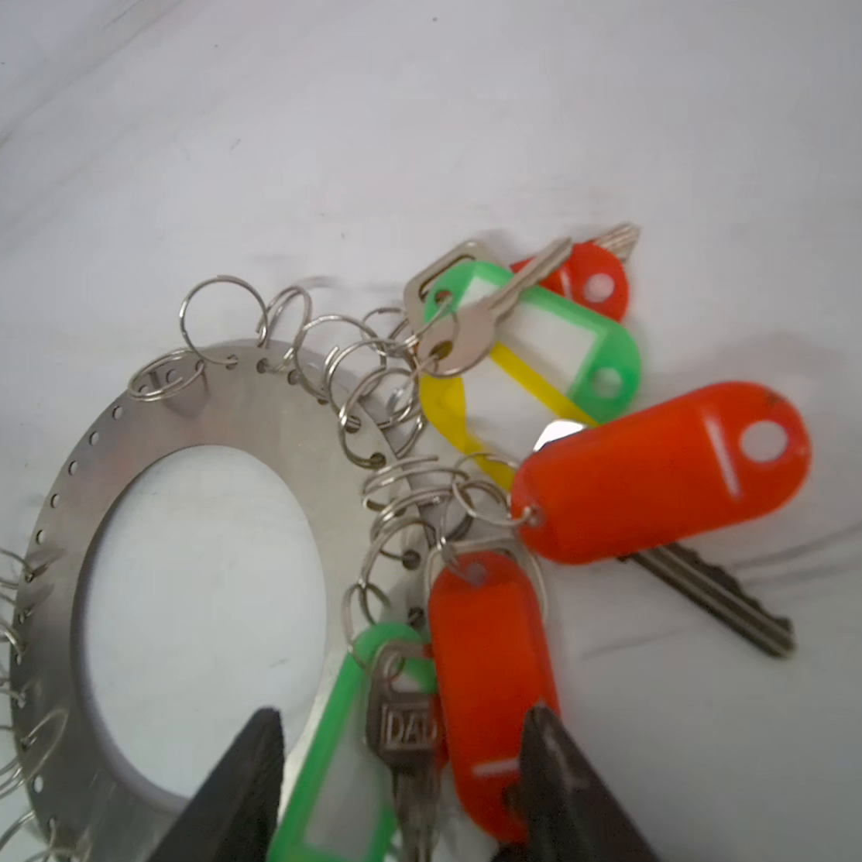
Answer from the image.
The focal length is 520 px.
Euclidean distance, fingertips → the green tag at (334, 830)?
1.6 cm
